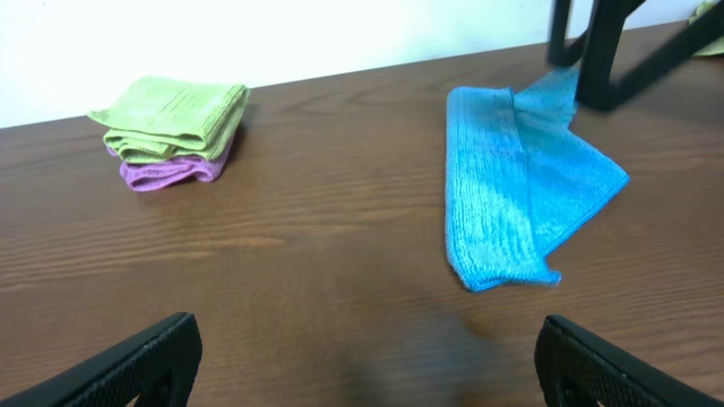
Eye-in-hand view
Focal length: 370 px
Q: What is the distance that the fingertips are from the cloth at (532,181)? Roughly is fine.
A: 29 cm.
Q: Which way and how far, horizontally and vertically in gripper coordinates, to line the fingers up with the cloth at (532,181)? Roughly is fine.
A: Right: 15 cm and down: 6 cm.
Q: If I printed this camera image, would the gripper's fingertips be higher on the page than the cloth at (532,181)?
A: No.
